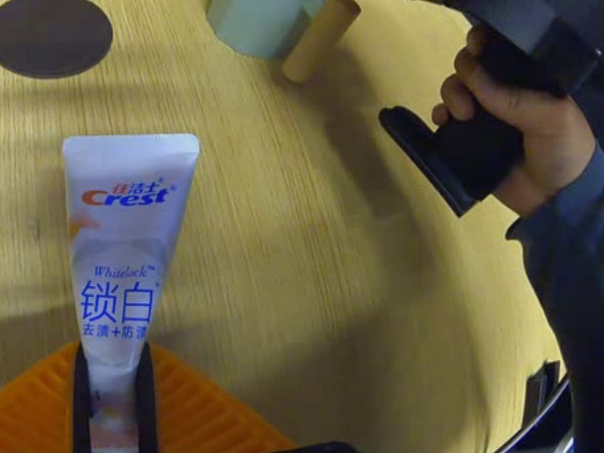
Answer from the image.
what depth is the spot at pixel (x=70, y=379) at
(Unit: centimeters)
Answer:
10.7 centimeters
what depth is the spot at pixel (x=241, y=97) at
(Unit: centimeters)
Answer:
30.5 centimeters
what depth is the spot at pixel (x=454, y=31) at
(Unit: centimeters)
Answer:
56.2 centimeters
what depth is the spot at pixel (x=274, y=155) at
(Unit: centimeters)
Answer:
30.3 centimeters
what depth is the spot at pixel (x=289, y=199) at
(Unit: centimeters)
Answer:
29.7 centimeters
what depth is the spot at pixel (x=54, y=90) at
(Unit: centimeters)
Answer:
22.8 centimeters
